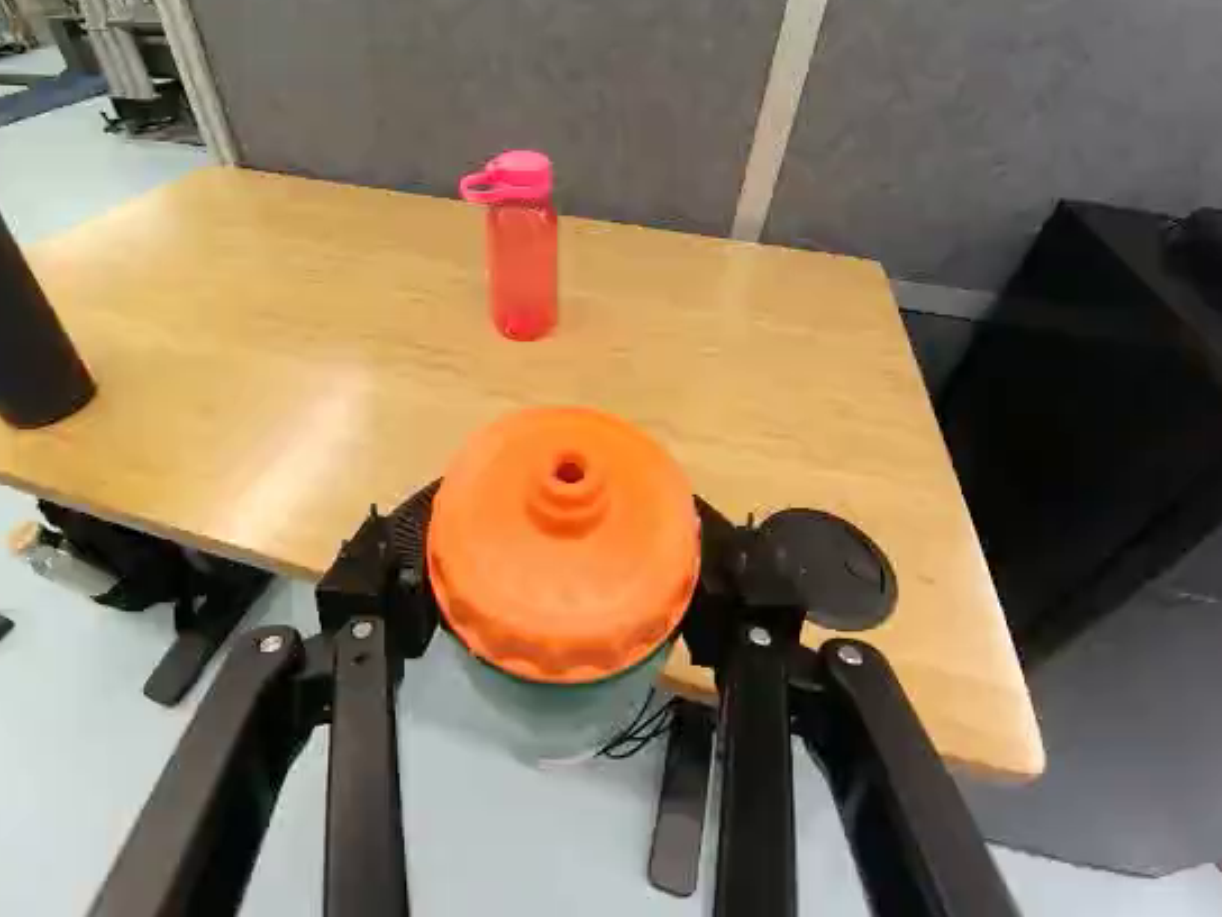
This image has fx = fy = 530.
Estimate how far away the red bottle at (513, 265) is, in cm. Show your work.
Physical size: about 17.5 cm
Endpoints: (503, 154), (520, 340)
Apparent size = sqrt((520 - 503)^2 + (340 - 154)^2) = 187 px
Distance = focal length * physical size / apparent size = 530 * 17.5 / 187 = 49.6 cm
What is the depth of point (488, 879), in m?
0.74
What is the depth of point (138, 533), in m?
0.93
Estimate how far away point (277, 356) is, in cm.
52.6
